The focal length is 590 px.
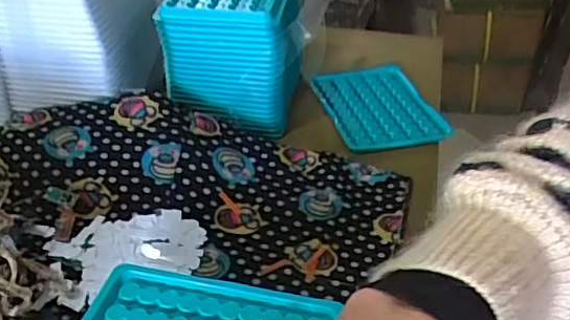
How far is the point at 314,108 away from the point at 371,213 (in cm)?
15.6

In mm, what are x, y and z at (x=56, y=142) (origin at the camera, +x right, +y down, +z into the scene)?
(-163, -13, 423)

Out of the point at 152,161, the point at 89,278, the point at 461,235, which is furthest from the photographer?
the point at 152,161

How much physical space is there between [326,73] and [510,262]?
0.38m

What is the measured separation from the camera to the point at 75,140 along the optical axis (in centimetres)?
42.4

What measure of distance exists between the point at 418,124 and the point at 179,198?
22.7 centimetres

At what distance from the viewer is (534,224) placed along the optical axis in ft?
0.83

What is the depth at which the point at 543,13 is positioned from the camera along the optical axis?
1828mm

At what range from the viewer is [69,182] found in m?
0.41

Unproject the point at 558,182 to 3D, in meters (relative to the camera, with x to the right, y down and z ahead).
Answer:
(0.123, 0.010, 0.267)

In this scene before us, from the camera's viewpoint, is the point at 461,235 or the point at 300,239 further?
the point at 300,239

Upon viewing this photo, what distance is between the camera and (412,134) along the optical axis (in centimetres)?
50.6

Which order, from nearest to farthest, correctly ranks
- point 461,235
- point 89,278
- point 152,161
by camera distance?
point 461,235
point 89,278
point 152,161

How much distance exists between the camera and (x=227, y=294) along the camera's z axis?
1.058 ft

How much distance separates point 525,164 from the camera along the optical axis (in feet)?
0.91

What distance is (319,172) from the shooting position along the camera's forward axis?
44.3cm

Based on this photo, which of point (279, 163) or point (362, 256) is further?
point (279, 163)

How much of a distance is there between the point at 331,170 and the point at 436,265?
0.22m

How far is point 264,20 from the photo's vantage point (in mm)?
436

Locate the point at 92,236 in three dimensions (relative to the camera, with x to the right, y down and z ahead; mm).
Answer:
(-127, 51, 392)

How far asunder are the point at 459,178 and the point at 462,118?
182.6 cm

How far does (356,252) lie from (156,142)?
6.43 inches

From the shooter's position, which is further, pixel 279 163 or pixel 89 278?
pixel 279 163
